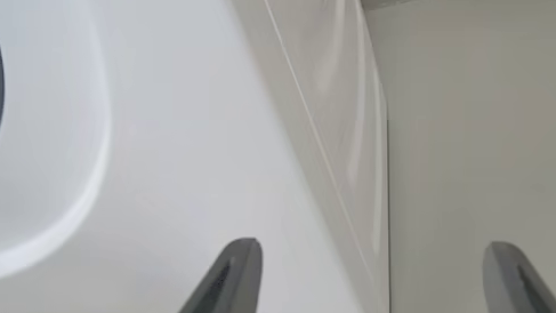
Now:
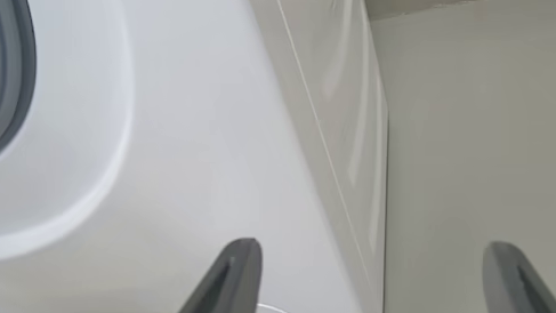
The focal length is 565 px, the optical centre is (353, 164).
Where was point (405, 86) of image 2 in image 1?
[403, 78]
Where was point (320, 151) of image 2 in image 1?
[316, 155]
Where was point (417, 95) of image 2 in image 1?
[416, 87]
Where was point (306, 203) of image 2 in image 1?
[303, 212]
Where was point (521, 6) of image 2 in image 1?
out of view
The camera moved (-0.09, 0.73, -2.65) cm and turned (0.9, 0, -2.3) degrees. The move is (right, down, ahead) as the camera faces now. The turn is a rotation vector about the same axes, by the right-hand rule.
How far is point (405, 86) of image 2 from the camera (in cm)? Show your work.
Same point in image 1: (403, 78)
Lens distortion: small
Without the rotation = (403, 78) rotated by (-0.9, 0, 2.3) degrees = (406, 89)
Parallax in y = 89 − 86 = 3 px, too small to triangulate
Depth ≈ 82.3 cm
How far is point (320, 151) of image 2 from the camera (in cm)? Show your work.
Same point in image 1: (316, 155)
Lens distortion: small
Without the rotation = (316, 155) rotated by (-0.9, 0, 2.3) degrees = (316, 162)
Parallax in y = 162 − 151 = 11 px
Pixels from centre = 162 − 164 = -2 px
Depth = (focal length × move down − pixels from centre × move ahead) ÷ parallax = (565 × 0.73 − (-2) × (-2.65)) ÷ 11 = (412.45 − 5.3) ÷ 11 = 407.15 ÷ 11 = 37.0 cm
